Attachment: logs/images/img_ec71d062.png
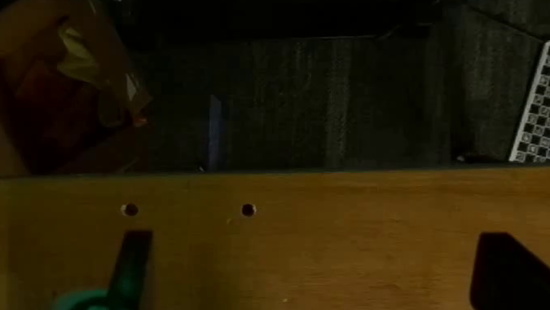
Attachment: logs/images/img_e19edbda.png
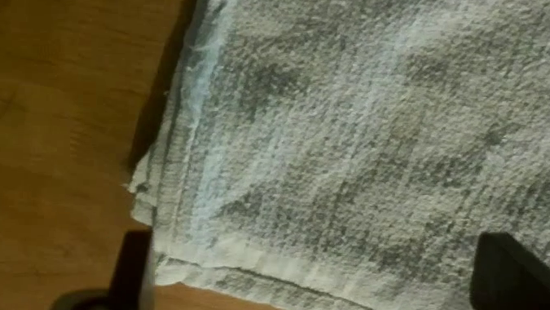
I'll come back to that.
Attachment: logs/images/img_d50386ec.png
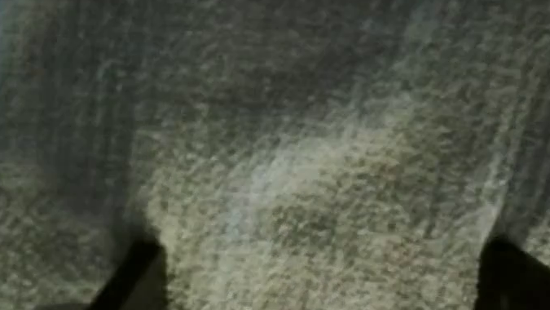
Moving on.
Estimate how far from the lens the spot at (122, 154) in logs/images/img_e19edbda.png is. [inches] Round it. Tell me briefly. 10 inches from the camera.
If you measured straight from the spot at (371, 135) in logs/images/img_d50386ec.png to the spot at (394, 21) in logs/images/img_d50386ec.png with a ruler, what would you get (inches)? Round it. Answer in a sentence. The distance is about 1 inch.
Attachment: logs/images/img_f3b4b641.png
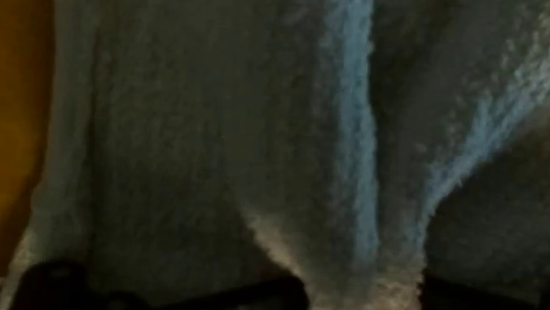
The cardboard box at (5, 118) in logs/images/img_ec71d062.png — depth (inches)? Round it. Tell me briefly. Approximately 45 inches.
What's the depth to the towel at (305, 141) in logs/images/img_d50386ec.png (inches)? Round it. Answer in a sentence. Its depth is about 5 inches.
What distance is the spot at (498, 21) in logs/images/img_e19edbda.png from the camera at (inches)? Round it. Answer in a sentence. It's roughly 9 inches from the lens.
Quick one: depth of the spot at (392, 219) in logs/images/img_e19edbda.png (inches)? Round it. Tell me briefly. Roughly 10 inches.
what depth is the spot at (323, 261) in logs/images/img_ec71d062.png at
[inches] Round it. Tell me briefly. 16 inches, roughly.
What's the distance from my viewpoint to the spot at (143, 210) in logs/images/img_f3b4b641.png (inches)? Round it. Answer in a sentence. It's 5 inches away.
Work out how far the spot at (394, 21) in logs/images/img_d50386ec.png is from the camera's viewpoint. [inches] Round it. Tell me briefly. Somewhere near 5 inches.
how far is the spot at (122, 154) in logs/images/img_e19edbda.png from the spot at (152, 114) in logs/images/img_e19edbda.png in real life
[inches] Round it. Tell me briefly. Straight line: 1 inch.
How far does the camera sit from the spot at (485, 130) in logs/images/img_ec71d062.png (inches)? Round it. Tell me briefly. About 52 inches from the camera.
